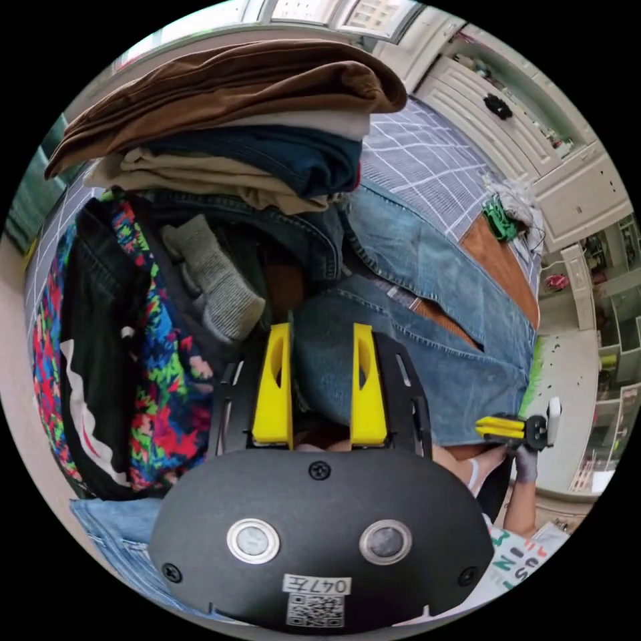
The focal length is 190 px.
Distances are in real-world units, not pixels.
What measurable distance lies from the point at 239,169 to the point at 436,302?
0.550 m

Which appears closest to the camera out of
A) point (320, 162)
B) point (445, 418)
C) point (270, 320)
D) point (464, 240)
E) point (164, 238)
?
point (320, 162)

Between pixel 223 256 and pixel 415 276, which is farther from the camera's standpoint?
pixel 415 276

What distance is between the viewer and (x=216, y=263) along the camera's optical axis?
0.193 m

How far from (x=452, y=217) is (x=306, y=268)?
743 millimetres

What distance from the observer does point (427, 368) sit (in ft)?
1.426

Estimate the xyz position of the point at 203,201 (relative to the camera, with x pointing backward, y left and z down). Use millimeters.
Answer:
(-217, 185, -195)

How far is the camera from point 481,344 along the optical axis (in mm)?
523

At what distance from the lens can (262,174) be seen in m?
0.180

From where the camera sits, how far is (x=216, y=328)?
7.84 inches

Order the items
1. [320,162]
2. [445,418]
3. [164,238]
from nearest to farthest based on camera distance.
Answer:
[320,162]
[164,238]
[445,418]

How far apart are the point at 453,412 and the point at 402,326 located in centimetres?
31.6

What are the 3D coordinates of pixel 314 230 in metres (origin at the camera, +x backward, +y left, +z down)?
(-0.287, 0.013, -0.160)

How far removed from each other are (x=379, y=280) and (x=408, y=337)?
0.161m

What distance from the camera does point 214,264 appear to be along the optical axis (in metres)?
0.193

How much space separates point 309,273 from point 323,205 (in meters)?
0.165

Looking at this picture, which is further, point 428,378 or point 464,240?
point 464,240

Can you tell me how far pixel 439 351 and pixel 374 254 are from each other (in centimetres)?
31.0

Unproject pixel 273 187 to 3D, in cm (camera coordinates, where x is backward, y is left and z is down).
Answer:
(-18.9, 6.1, -17.2)

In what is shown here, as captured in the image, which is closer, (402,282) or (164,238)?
(164,238)

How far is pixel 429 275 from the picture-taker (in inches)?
19.51

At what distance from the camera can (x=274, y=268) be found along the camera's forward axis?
0.355 metres

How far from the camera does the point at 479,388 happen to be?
0.474 metres
